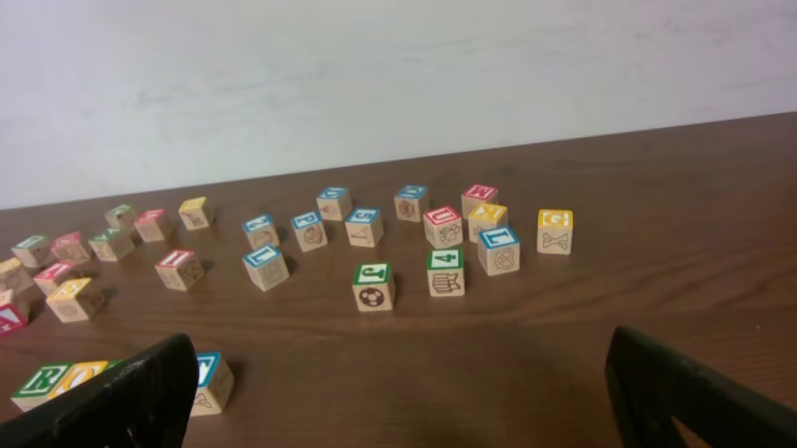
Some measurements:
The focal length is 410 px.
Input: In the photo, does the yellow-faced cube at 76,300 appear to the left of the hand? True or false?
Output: True
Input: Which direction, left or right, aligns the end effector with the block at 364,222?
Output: Left
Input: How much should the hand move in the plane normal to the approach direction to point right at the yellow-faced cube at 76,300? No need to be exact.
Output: 308 mm left, 157 mm down
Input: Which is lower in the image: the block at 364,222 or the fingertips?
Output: The fingertips
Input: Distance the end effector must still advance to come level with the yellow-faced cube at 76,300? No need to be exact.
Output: 245 mm
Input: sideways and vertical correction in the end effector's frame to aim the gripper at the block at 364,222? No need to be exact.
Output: 34 mm left, 103 mm down
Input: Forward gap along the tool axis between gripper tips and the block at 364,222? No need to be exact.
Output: 310 mm
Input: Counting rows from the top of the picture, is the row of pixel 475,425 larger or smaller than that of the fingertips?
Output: Larger
